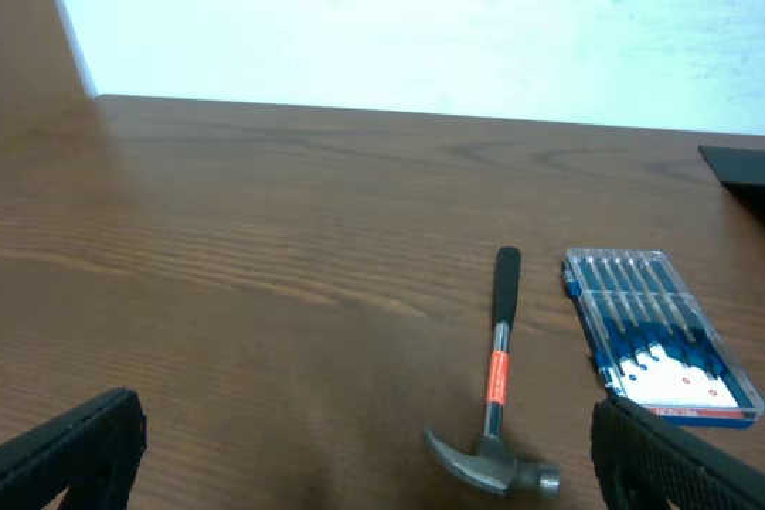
finger alignment to the hammer	Right: 5.7 cm, down: 10.9 cm
the hammer approach depth from the jaw tips	7.6 cm
